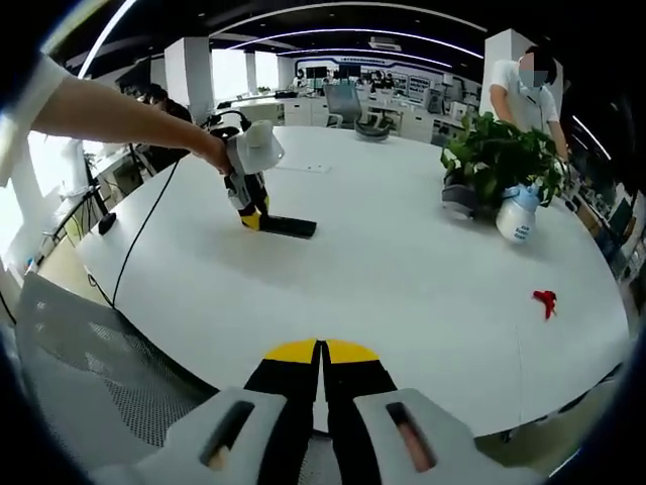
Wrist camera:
Input: which one is more distant point (196, 100) or the remote located at (286, 225)
Output: point (196, 100)
Input: Which is nearer to the camera, would you say: point (387, 163) or point (481, 299)?
Output: point (481, 299)
Input: I want the depth gap: how far behind point (472, 315) is point (144, 191) (meters)?
Output: 0.332 m
Input: Tell me how far it is between point (472, 315) and point (296, 265). Give it in meters.
Output: 0.301 m
Input: At what distance from the camera does point (440, 188) appear (meters)?
Output: 0.556 m
